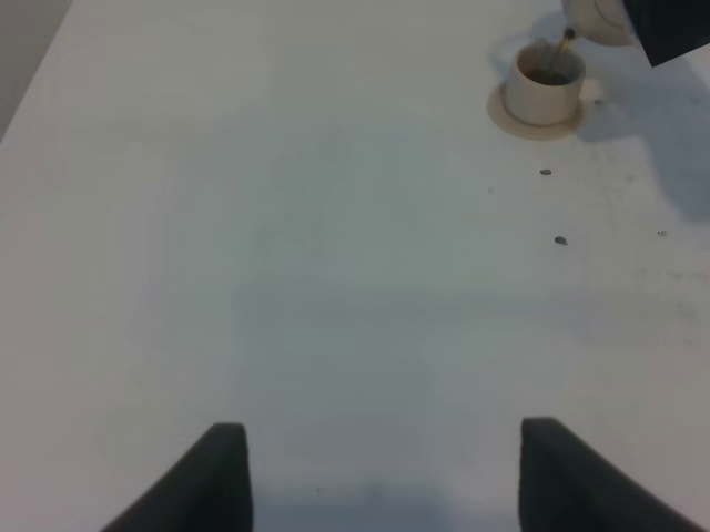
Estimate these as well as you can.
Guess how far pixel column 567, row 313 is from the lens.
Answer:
Looks like 38.7 centimeters.
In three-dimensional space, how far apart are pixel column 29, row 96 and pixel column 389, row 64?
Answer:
That's roughly 26.7 centimeters.
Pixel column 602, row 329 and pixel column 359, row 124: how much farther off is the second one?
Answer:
Just about 10.3 centimeters.
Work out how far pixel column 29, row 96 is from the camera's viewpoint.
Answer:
It's about 49.1 centimeters away.
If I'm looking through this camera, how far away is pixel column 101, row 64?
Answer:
Close to 51.4 centimeters.
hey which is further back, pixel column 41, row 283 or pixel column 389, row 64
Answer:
Pixel column 389, row 64 is more distant.
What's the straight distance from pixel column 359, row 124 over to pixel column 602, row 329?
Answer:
22.0 centimeters or so.
